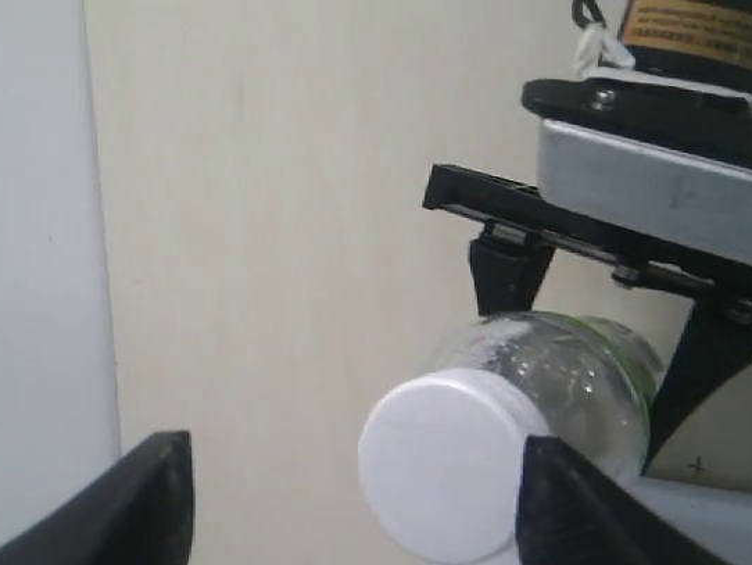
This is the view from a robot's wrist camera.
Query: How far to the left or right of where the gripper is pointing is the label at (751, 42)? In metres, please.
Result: right: 0.119
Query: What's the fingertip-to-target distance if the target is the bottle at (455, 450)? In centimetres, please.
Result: 2.7
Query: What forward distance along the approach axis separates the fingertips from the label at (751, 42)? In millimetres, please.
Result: 123
